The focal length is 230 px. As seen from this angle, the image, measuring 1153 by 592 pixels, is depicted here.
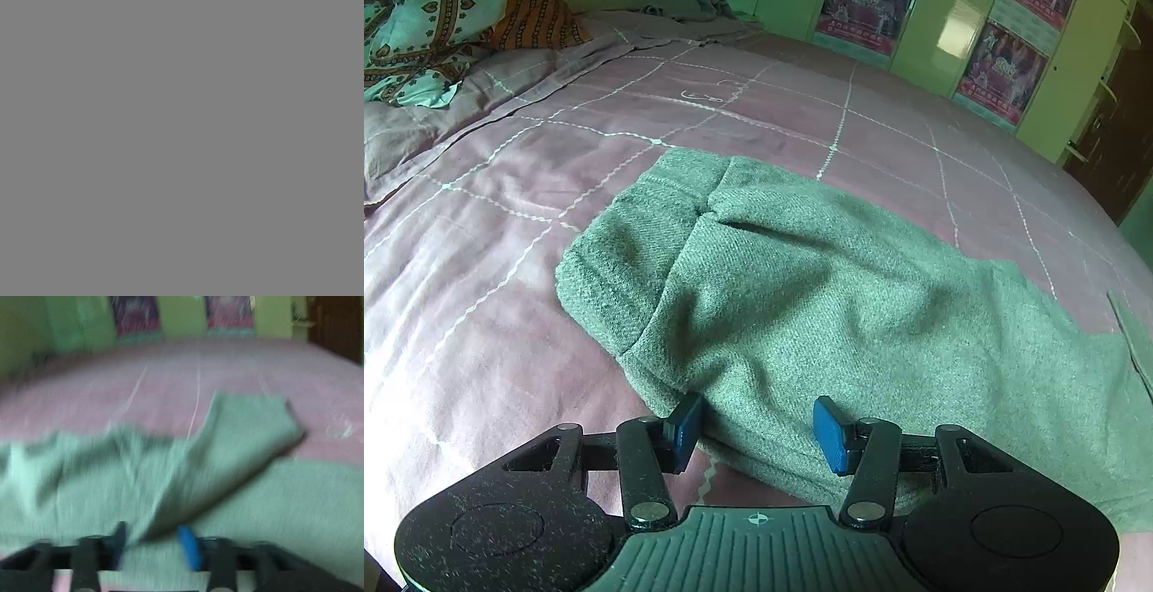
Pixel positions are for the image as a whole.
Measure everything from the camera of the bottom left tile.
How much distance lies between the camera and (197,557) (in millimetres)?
93

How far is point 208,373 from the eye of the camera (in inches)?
24.88

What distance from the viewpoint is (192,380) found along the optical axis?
599mm

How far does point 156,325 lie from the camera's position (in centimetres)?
176.7

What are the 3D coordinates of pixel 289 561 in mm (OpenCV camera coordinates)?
(42, 43, 73)

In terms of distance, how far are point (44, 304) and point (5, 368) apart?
2.808ft

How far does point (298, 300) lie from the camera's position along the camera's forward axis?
184.5 cm

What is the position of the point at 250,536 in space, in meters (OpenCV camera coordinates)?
(0.065, 0.082, 0.195)

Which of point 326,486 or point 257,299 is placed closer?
point 326,486

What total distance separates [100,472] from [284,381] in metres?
0.503

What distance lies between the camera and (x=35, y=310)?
1440 mm

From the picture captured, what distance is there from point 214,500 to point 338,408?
1.306 feet

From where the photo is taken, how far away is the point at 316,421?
1.235ft

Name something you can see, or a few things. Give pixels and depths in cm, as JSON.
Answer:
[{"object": "pants", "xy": [129, 479], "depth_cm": 27.9}]

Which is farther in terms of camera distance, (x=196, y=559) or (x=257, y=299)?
(x=257, y=299)

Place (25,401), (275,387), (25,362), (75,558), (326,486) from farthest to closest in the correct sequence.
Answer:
(25,362) → (25,401) → (275,387) → (326,486) → (75,558)

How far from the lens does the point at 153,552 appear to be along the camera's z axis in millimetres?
171

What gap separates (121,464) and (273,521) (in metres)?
0.205
